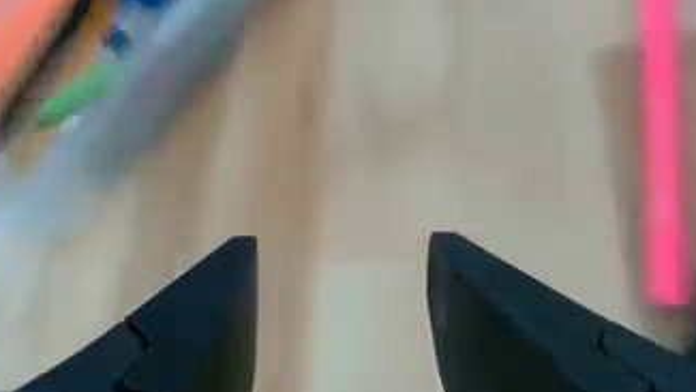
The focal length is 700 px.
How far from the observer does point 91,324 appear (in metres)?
0.249

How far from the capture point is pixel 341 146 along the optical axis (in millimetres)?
237

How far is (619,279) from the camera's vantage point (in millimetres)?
179

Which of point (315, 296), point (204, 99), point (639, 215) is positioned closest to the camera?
point (639, 215)

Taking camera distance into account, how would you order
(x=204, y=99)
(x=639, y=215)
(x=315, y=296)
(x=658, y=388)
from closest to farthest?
1. (x=658, y=388)
2. (x=639, y=215)
3. (x=315, y=296)
4. (x=204, y=99)

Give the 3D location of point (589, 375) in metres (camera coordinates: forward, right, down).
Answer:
(0.067, 0.022, 0.016)

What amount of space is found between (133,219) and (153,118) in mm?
42

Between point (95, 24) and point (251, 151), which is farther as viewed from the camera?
point (95, 24)

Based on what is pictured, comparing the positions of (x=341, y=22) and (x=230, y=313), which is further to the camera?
(x=341, y=22)

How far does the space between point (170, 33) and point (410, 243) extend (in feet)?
0.404

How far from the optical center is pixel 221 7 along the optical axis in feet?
0.894

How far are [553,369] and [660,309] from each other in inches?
4.54

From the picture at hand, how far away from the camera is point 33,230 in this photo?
0.854 feet

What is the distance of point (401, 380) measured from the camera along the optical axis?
0.190m

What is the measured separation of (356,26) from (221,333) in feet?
0.670

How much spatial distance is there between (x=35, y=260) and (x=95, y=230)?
0.032m

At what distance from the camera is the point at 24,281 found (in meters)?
0.276

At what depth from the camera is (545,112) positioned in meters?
0.209

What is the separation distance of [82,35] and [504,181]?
0.213 metres

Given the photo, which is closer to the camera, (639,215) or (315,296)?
(639,215)

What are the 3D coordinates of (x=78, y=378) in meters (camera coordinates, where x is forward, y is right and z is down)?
(0.062, -0.024, 0.016)

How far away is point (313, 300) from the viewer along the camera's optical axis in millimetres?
213

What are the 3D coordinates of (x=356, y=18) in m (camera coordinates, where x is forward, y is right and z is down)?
(0.264, 0.003, -0.068)
